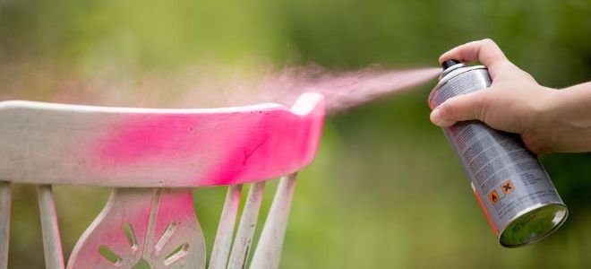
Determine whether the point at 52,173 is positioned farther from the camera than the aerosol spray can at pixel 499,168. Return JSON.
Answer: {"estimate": false}
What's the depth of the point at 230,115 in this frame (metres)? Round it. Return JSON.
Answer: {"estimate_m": 0.75}
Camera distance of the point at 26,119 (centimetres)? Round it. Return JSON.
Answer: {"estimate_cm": 71}
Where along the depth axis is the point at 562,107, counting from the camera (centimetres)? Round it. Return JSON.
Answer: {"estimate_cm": 84}
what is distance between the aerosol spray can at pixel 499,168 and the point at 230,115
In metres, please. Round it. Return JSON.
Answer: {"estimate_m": 0.25}
